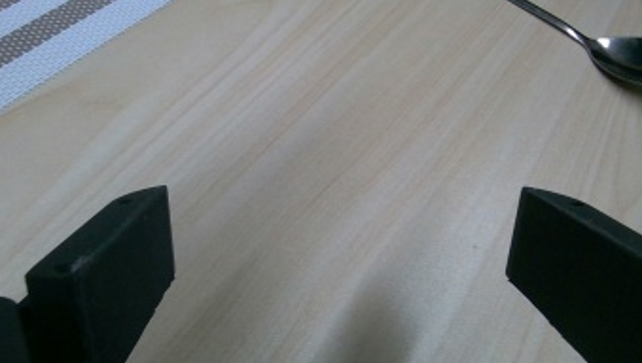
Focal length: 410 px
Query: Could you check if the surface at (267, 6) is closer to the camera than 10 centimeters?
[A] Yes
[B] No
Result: B
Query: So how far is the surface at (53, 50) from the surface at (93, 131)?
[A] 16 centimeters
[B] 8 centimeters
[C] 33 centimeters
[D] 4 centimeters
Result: D
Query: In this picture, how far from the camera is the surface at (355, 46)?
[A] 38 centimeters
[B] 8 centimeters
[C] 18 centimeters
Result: C
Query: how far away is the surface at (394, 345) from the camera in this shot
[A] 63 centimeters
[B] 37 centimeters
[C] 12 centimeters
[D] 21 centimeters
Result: C
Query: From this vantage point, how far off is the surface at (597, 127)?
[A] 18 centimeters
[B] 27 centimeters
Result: A
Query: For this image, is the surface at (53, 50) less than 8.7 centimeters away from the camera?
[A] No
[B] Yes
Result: A
